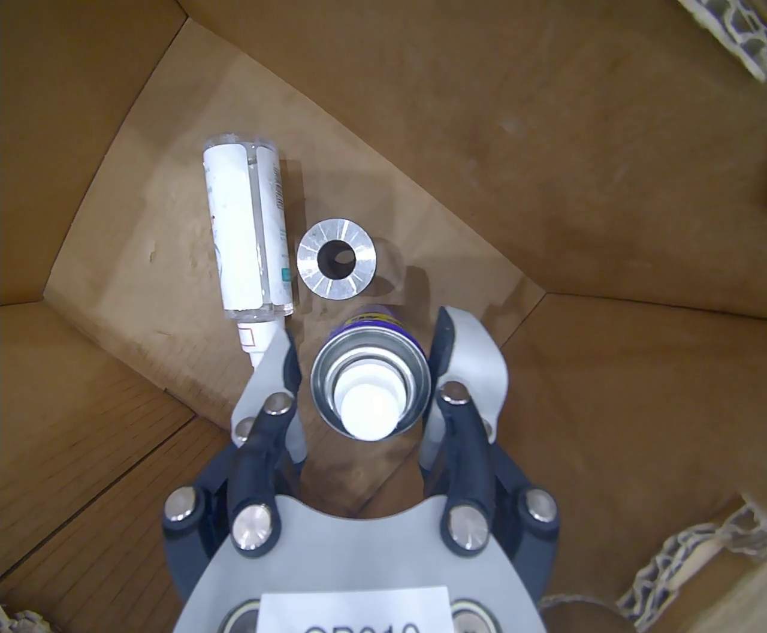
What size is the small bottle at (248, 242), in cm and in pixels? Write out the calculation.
Real size ≈ 9.7 cm
Edge pixels: (238, 134), (257, 322)
Size in pixels = √((257 − 238)² + (322 − 134)²) = 189 px
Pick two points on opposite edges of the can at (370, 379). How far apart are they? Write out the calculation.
Real size ≈ 4.0 cm
Edge pixels: (323, 418), (417, 342)
Size in pixels = √((417 − 323)² + (418 − 342)²) = 121 px
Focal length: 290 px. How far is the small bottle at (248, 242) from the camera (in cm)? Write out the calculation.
Distance from the camera = focal length × real size ÷ size in pixels = 290 × 9.7 ÷ 189 = 14.9 cm
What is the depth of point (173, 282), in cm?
18.9
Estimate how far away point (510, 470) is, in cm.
7.5
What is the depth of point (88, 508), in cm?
12.0
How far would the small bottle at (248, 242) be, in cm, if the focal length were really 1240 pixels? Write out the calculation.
Distance from the camera = focal length × real size ÷ size in pixels = 1240 × 9.7 ÷ 189 = 63.6 cm
